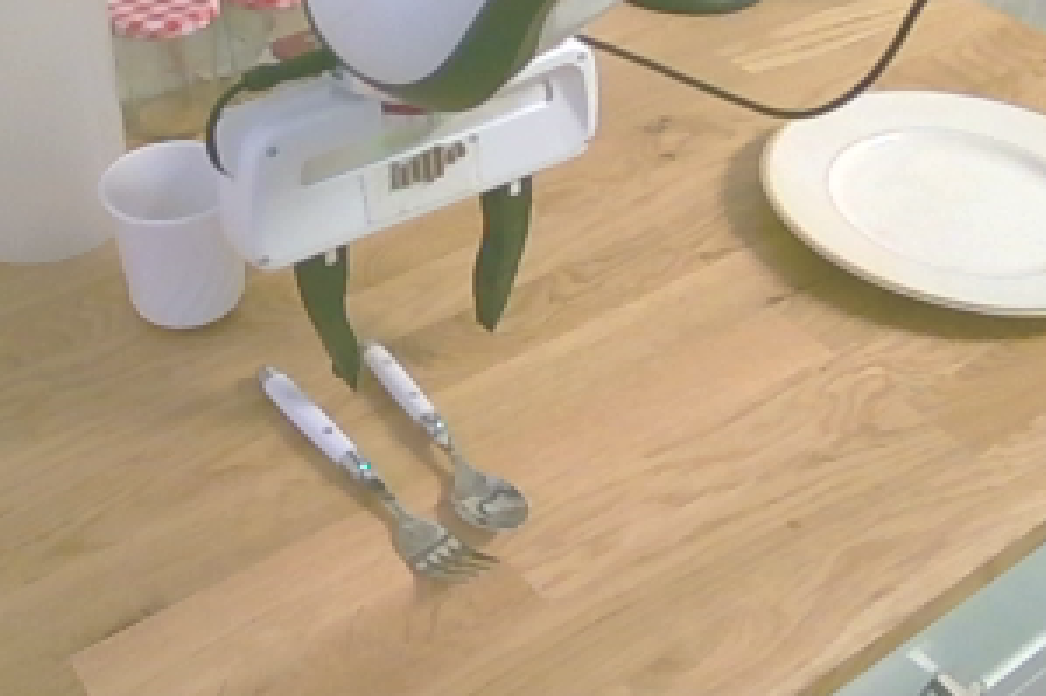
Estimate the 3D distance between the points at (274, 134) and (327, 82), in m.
0.038
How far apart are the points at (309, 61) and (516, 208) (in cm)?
15.5
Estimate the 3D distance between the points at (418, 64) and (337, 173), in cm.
17.3
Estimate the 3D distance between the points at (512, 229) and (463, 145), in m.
0.074
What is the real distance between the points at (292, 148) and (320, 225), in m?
0.046
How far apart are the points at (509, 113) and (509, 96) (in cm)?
0.9
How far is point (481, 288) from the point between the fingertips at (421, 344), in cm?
4.5
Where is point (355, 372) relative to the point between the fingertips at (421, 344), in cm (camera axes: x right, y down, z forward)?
-3.5, 1.3, -3.1
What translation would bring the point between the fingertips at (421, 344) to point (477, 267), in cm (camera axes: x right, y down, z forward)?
3.0, -4.2, 0.1
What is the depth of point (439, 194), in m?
0.668
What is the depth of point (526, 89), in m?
0.668
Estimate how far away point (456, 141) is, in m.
0.658
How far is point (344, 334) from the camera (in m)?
0.691
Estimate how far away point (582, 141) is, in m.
0.701
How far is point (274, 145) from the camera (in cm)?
60.4
